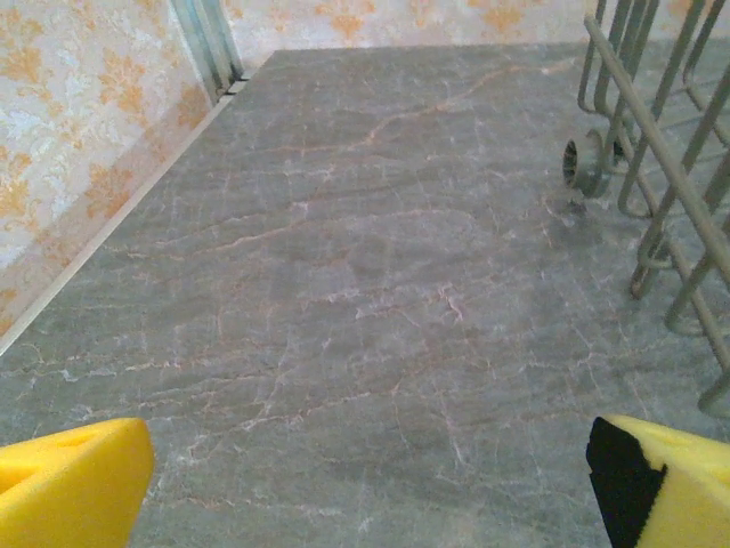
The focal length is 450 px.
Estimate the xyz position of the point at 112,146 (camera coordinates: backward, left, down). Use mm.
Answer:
(-377, 210, -109)

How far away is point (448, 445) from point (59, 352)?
20.0 cm

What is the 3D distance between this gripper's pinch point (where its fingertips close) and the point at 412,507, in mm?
83

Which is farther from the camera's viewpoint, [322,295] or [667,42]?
[667,42]

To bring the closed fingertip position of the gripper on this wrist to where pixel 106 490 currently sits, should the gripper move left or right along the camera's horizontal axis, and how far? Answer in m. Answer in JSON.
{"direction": "left", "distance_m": 0.047}

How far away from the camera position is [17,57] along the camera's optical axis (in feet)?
0.979

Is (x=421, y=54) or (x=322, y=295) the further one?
(x=421, y=54)

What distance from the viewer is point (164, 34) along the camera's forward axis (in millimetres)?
418

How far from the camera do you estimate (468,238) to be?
0.244m

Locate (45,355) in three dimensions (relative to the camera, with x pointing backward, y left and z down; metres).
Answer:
(-0.231, 0.163, 0.042)

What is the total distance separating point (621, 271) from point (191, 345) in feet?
0.699

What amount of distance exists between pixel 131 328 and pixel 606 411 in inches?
8.88

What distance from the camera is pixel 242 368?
20.9cm

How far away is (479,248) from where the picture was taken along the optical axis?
239 millimetres

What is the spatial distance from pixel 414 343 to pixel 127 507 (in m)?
0.138

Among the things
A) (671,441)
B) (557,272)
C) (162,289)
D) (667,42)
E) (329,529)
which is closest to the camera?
(671,441)

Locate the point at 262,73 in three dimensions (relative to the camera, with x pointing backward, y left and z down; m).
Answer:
(-0.430, 0.093, -0.194)

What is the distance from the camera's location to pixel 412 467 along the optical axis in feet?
0.553

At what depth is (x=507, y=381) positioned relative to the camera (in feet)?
0.610

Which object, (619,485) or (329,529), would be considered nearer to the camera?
(619,485)

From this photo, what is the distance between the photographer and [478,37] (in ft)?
1.324

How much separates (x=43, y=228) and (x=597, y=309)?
0.367 m

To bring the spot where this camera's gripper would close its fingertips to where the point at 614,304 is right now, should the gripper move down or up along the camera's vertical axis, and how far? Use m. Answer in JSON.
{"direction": "up", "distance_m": 0.021}

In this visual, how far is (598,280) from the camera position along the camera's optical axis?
21.4 centimetres

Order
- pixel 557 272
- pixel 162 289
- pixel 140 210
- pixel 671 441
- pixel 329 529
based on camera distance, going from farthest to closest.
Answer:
pixel 140 210 > pixel 162 289 > pixel 557 272 > pixel 329 529 > pixel 671 441

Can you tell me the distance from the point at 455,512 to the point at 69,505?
126mm

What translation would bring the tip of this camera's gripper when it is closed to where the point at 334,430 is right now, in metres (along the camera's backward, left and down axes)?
(-0.089, 0.011, 0.029)
